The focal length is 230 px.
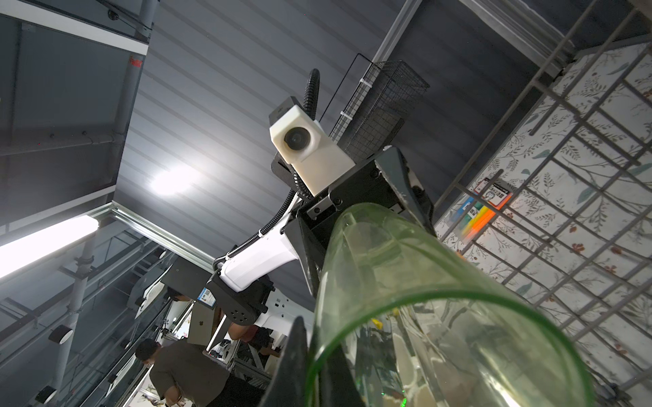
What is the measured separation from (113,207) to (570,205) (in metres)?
1.18

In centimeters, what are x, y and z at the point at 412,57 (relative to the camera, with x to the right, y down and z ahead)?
(25.6, -34.3, 59.2)

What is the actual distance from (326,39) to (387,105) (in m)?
0.23

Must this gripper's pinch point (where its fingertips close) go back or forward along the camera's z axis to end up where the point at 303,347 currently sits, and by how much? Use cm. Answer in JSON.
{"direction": "back", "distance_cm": 2.2}

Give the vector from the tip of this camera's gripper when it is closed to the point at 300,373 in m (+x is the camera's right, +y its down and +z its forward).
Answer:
(-0.003, -0.005, -0.031)

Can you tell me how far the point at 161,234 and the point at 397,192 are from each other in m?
0.89

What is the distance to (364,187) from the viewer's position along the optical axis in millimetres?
206

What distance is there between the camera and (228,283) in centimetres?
43.0

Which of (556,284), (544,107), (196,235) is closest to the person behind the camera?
(556,284)

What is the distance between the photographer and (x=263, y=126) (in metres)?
0.67

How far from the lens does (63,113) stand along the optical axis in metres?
2.04

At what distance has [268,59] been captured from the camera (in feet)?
2.02

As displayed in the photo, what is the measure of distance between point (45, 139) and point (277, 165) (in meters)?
2.94

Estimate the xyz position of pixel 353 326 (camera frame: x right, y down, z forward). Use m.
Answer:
(0.011, 0.035, 0.066)

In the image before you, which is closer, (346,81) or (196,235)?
(346,81)

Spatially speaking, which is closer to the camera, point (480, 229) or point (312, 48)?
point (480, 229)

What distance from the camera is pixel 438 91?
61.4 cm

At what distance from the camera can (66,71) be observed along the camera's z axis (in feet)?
6.18

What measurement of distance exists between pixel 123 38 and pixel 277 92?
1.82m

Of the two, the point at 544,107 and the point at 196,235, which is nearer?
the point at 544,107

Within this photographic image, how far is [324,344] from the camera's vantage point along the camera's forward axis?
2.64 inches

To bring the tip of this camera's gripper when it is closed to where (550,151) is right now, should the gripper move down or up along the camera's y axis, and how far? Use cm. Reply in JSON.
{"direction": "up", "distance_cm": 13.7}

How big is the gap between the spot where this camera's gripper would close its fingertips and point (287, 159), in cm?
13.2

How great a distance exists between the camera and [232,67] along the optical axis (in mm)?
628

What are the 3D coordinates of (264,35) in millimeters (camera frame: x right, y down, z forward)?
(-128, -399, 598)

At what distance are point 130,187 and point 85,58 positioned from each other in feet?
6.67

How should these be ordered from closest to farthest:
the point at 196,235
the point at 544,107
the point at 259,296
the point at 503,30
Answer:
the point at 259,296 → the point at 544,107 → the point at 503,30 → the point at 196,235
